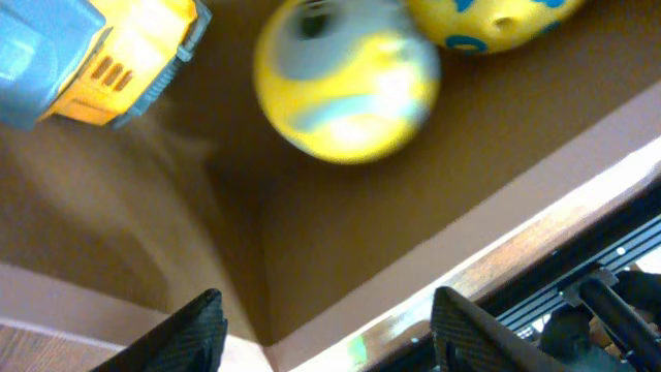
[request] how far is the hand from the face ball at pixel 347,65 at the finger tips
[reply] about 6.9 cm
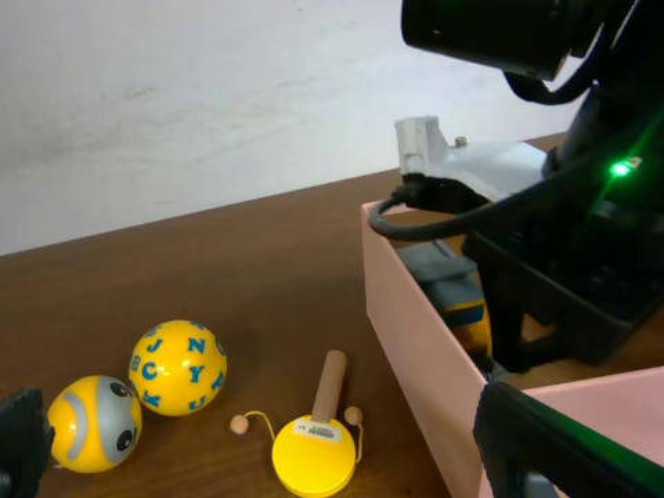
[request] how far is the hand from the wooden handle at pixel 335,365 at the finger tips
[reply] about 22.8 cm
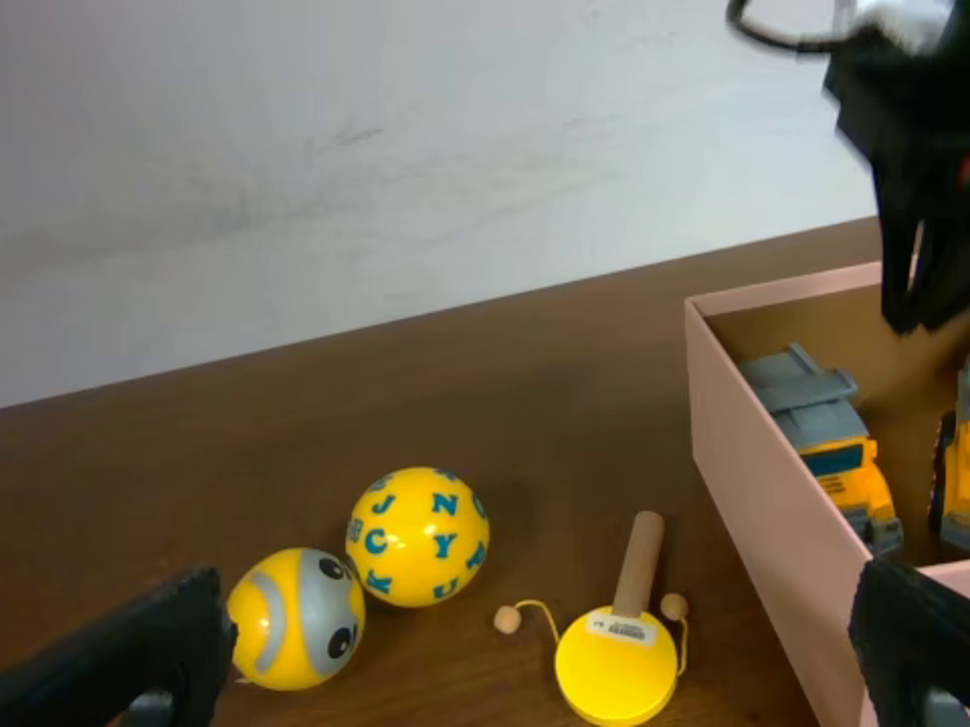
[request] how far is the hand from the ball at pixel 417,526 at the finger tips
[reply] about 19.8 cm
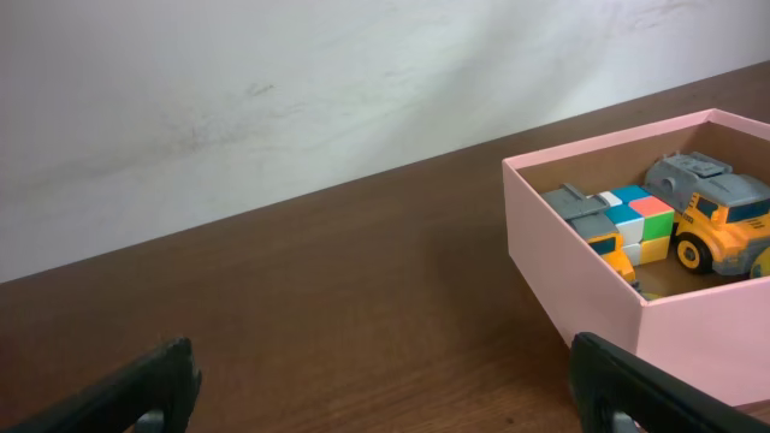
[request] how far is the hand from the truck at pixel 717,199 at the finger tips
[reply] about 31.3 cm
